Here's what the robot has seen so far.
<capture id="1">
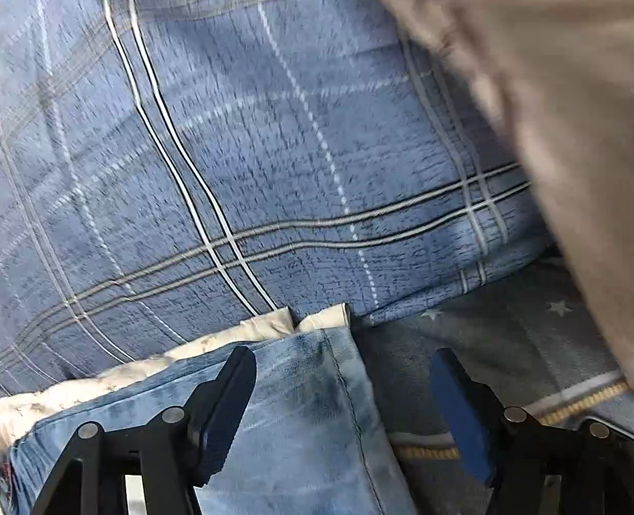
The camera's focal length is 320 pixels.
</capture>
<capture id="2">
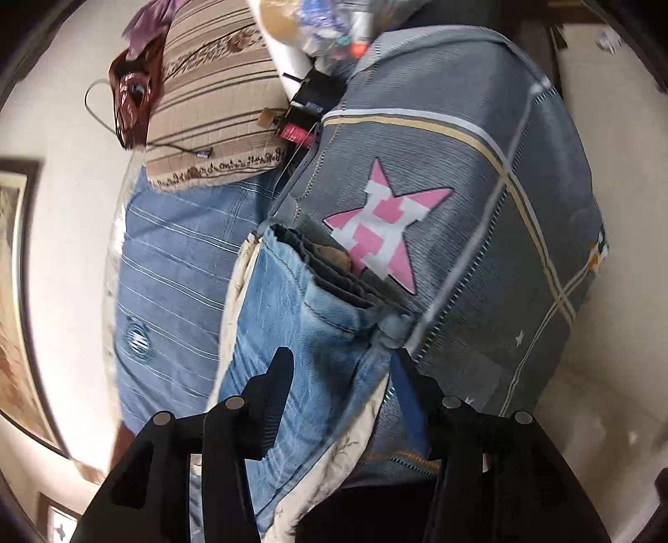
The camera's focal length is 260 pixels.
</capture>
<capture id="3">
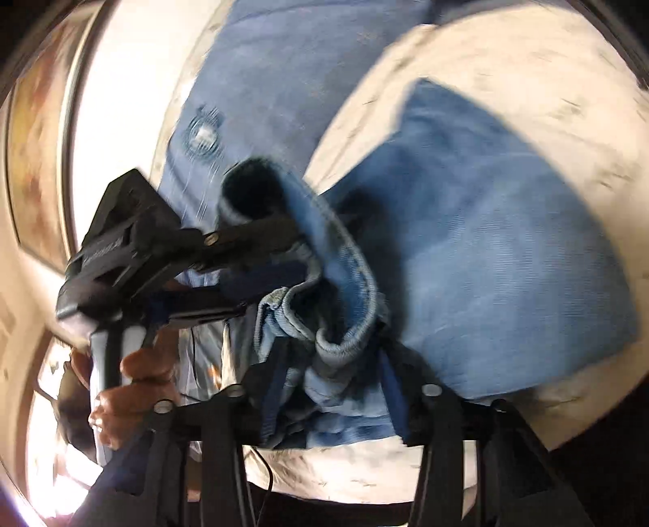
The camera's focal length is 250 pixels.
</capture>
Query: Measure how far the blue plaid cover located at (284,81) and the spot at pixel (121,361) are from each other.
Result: Around 0.539 m, point to point.
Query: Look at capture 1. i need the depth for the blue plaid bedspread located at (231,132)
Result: Estimated at 0.147 m.
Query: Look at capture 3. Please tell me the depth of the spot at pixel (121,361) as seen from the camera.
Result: Its depth is about 0.103 m.
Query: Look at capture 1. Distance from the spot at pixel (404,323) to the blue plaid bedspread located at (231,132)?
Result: Best guess: 0.155 m.
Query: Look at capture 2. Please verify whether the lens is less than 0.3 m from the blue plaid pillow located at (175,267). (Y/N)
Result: N
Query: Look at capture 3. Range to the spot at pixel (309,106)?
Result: That's 0.417 m.
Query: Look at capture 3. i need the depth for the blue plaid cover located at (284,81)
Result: I'd say 0.392 m.
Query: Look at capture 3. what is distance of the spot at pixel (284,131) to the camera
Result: It's about 0.461 m away.
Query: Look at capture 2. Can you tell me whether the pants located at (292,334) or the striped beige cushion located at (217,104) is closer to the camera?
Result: The pants is closest.
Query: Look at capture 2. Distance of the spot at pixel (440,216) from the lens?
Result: I'd estimate 0.137 m.
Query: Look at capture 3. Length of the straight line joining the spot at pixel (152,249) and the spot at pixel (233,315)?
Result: Approximately 0.072 m.
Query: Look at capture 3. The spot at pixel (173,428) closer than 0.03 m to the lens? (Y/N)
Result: N
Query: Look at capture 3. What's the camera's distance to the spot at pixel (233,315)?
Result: Somewhere near 0.137 m.
